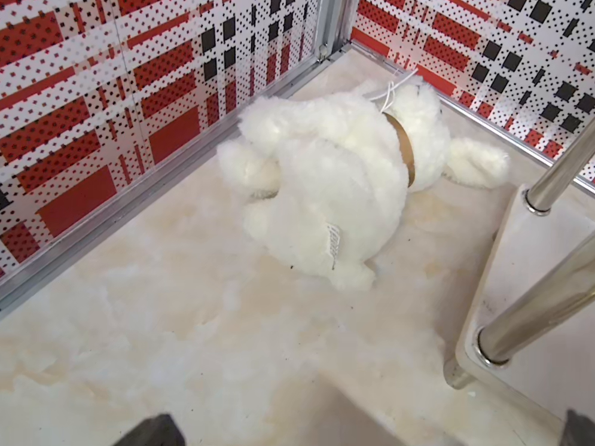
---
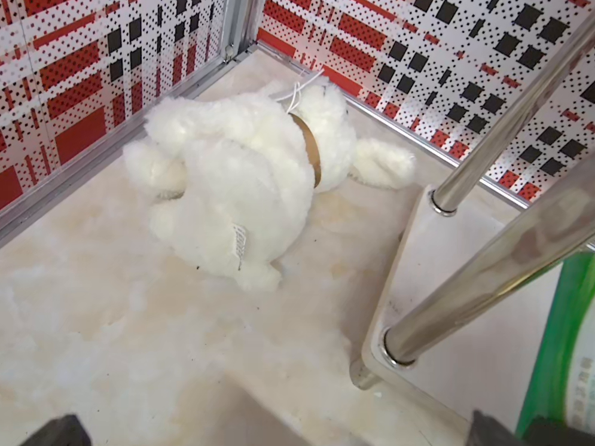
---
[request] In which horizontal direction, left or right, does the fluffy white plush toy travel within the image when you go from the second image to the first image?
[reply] Right.
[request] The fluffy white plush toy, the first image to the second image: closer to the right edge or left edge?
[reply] Left edge.
